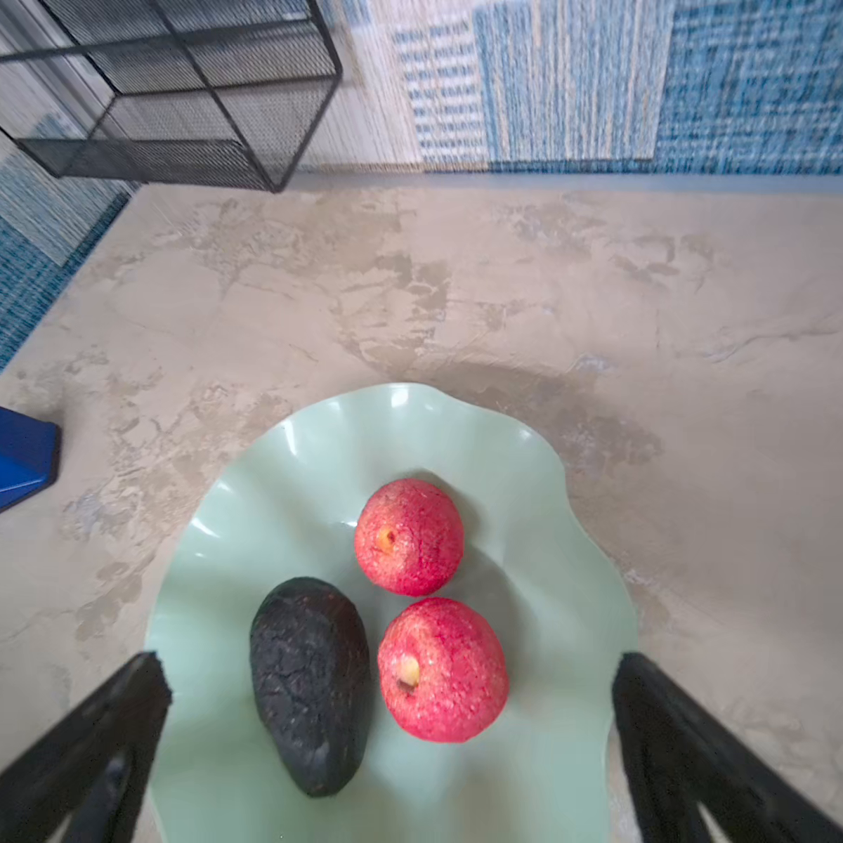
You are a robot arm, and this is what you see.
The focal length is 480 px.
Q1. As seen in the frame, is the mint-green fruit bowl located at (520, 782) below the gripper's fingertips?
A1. yes

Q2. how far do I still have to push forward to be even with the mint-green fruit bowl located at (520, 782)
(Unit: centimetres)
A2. 4.8 centimetres

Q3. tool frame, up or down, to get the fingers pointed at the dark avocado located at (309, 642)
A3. down

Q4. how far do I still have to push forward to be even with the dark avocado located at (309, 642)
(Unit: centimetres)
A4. 9.0 centimetres

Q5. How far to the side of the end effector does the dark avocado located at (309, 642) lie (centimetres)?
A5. left by 3.5 centimetres

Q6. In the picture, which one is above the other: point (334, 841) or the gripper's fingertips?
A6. the gripper's fingertips

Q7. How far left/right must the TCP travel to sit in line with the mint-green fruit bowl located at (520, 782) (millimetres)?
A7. right by 55 millimetres

